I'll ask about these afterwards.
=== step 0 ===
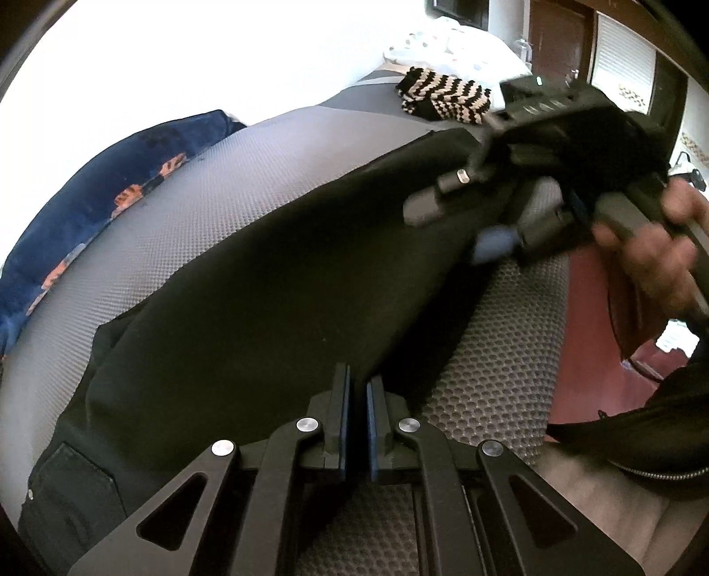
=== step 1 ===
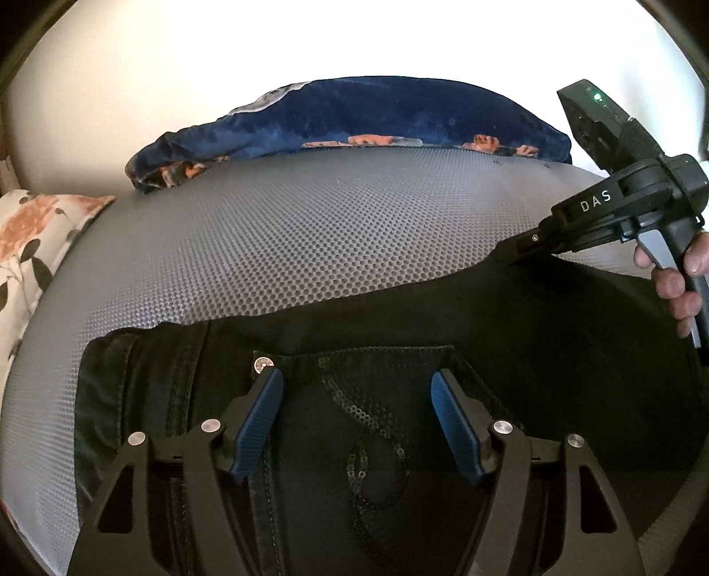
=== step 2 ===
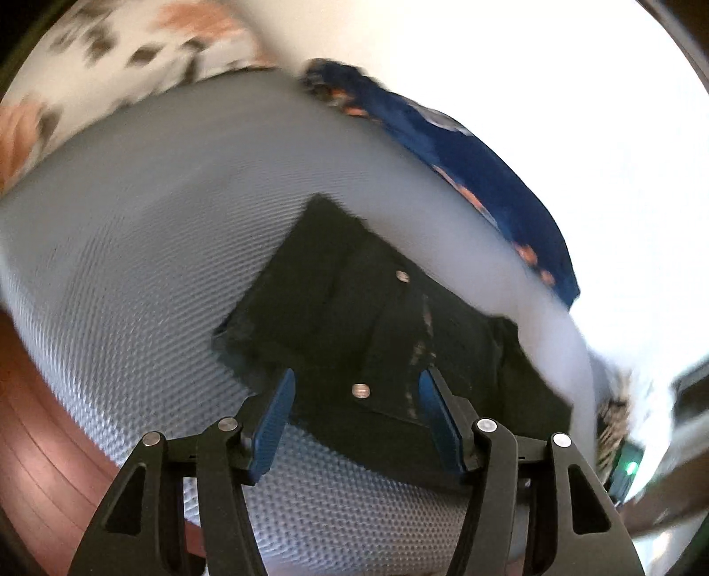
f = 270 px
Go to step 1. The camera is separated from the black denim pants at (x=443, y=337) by 14 centimetres.
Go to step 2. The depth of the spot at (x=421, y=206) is 36 centimetres.
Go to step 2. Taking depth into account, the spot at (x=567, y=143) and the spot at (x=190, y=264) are 70 centimetres apart.
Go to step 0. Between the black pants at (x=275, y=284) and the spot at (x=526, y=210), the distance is 26 centimetres.
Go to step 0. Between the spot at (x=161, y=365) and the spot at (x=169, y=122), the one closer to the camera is the spot at (x=161, y=365).
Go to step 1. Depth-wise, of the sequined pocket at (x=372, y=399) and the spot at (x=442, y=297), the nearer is the sequined pocket at (x=372, y=399).
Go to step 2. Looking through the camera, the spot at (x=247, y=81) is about 32 centimetres away.
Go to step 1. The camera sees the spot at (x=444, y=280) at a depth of 17 centimetres.
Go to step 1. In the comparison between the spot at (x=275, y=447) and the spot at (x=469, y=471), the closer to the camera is the spot at (x=469, y=471).
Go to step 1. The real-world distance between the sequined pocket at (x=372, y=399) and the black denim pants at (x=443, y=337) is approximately 5 centimetres.
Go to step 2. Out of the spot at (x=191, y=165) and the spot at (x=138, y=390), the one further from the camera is the spot at (x=191, y=165).
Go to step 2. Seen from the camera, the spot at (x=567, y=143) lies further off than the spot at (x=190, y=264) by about 22 centimetres.
